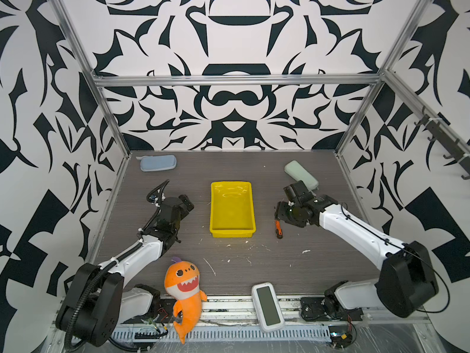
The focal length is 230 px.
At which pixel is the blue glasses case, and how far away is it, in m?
(157, 162), 1.146 m
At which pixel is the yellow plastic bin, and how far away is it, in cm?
(232, 214), 99.3 cm
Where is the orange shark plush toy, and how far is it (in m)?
(182, 280), 0.738 m
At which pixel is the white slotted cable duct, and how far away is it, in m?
(170, 335), 0.713 m
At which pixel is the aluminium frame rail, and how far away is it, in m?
(97, 80), 0.939 m
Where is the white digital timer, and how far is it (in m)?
(271, 318), 0.700 m
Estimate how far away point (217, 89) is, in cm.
101.6
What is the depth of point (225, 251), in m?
0.893
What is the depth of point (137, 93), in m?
1.025
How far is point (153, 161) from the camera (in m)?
1.155
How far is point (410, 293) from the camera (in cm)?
42.3
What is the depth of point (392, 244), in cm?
46.1
